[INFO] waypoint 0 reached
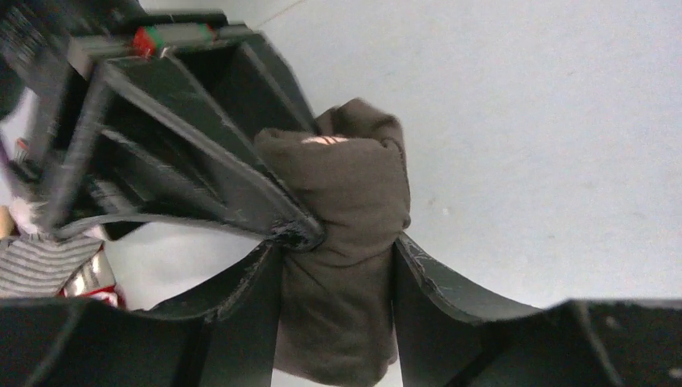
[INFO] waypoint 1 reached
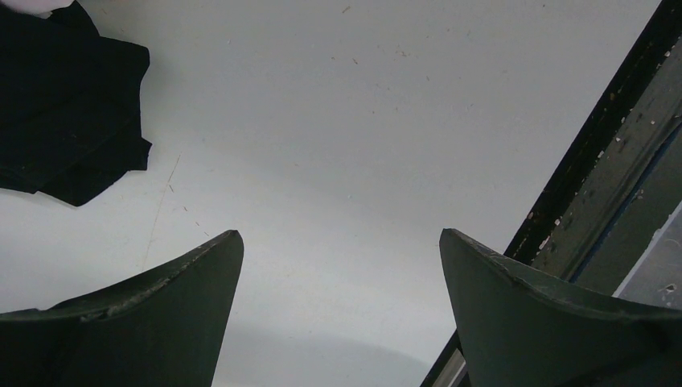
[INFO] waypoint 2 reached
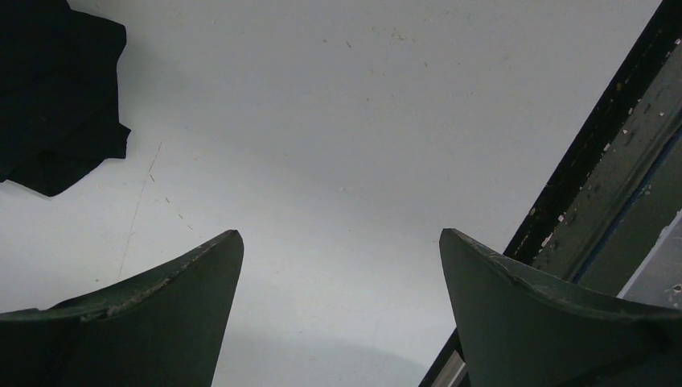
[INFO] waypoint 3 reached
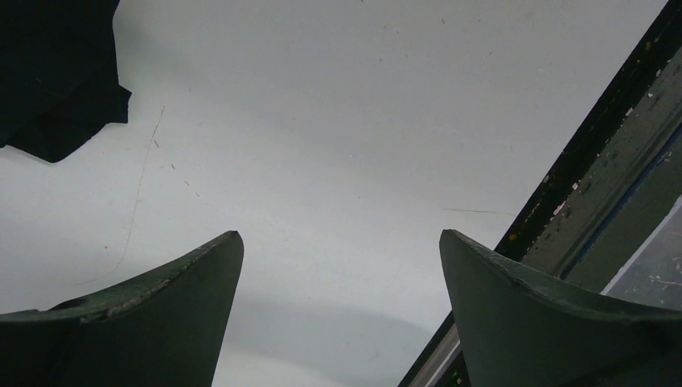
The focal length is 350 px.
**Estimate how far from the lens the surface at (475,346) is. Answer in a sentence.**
That's 111 mm.

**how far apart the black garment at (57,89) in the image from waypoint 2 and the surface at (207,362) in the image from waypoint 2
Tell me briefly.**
Best guess: 201 mm.

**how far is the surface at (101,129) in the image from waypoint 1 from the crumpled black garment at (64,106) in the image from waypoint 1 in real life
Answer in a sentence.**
The distance is about 24 mm.

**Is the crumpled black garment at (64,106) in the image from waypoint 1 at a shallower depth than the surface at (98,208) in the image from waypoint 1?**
yes

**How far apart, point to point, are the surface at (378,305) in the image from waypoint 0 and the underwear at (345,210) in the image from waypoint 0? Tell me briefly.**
Looks like 37 mm.

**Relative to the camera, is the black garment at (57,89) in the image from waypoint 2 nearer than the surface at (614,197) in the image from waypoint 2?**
yes

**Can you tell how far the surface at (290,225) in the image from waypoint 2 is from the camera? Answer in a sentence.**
That's 287 mm.

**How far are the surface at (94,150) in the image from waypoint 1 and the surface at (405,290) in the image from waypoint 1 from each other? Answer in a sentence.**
It's about 283 mm.

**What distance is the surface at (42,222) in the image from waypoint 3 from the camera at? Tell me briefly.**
Close to 256 mm.

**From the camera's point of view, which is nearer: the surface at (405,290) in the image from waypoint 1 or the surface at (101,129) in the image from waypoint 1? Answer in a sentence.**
The surface at (101,129) in the image from waypoint 1 is nearer the lens.

